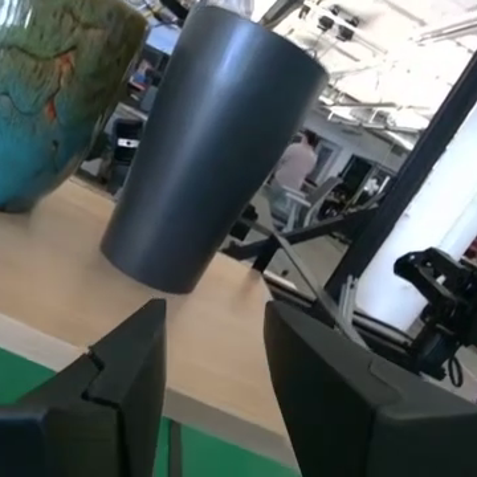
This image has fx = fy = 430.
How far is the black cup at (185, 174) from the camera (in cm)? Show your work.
Real span ≈ 13.8 cm
Opposite edges: (128, 274), (269, 30)
Apparent span = sqrt((269 - 128)^2 + (274 - 30)^2) = 282 px
Distance from the camera = focal length * real span / apparent span = 430 * 13.8 / 282 = 21.0 cm
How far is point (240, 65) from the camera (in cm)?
18.8
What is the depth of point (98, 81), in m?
0.212
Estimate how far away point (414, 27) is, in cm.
396.5
